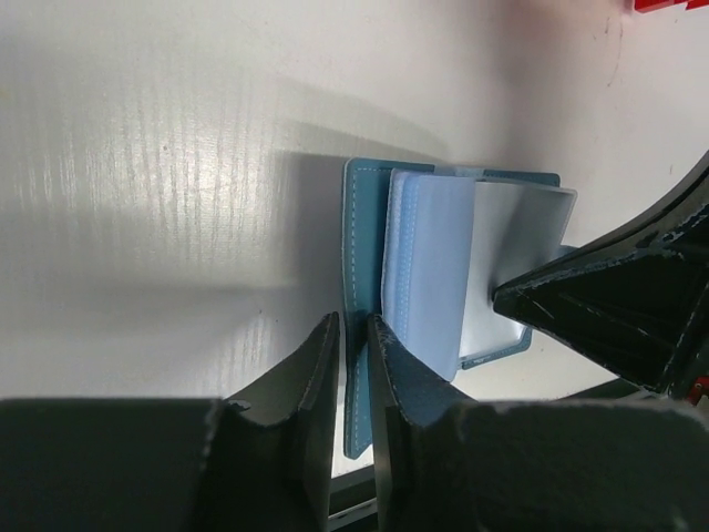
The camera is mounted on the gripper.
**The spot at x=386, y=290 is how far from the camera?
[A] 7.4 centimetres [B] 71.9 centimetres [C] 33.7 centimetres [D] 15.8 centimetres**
[D] 15.8 centimetres

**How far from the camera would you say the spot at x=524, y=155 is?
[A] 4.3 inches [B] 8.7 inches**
[B] 8.7 inches

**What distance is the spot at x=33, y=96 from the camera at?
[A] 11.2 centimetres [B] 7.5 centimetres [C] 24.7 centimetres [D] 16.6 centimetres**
[A] 11.2 centimetres

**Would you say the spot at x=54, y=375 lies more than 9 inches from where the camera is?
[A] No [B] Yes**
[A] No

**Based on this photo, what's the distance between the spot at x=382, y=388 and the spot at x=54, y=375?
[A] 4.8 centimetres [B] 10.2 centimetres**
[B] 10.2 centimetres

